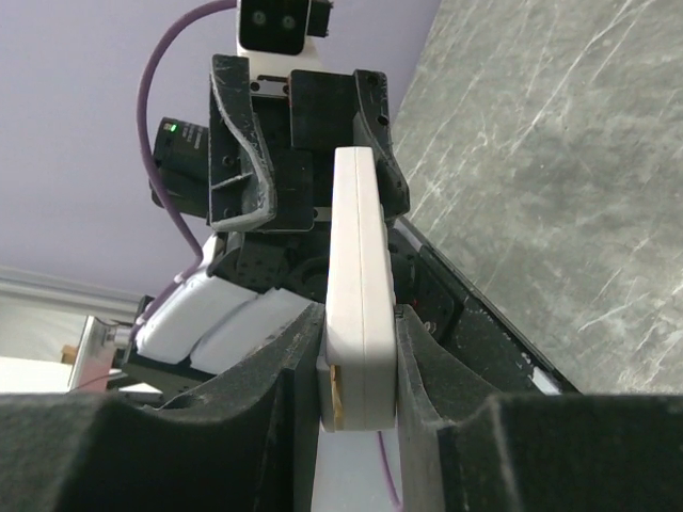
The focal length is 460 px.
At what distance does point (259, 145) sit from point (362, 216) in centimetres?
8.4

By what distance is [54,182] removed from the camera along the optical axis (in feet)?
2.185

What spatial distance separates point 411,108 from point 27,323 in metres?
3.456

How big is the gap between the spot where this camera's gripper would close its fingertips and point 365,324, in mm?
22

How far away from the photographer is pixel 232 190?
0.258 meters

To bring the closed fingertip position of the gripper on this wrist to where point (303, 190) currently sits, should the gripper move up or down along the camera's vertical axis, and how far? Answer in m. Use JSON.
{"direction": "up", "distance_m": 0.058}

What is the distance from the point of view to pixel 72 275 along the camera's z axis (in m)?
0.725

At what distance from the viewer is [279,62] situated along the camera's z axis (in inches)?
11.80

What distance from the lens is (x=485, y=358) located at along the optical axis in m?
0.370

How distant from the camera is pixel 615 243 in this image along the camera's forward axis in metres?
0.281

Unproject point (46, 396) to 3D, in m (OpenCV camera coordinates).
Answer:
(-0.022, 0.010, 0.036)

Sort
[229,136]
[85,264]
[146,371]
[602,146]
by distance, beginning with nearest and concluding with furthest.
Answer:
[229,136] → [602,146] → [146,371] → [85,264]

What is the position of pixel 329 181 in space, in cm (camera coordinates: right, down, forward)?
(-0.7, -4.7, 29.3)

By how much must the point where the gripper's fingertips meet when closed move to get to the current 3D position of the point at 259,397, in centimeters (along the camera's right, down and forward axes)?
(-1.9, 0.4, -7.5)

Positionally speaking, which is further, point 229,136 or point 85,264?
point 85,264

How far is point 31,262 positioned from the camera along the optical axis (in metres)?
0.706

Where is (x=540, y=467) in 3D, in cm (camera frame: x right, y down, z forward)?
(1.3, 1.4, 2.9)

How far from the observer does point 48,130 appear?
63.8 centimetres

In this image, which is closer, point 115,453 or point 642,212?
point 115,453

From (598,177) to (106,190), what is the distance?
636 mm

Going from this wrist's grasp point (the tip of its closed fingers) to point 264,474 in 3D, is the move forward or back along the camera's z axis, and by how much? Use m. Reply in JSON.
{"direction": "back", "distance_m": 0.082}

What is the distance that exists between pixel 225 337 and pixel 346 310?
0.405 meters

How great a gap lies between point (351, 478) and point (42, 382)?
10.579ft

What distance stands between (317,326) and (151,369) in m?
0.464

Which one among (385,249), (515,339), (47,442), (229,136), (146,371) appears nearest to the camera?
(47,442)

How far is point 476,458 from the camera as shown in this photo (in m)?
0.040

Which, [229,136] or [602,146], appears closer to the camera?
[229,136]
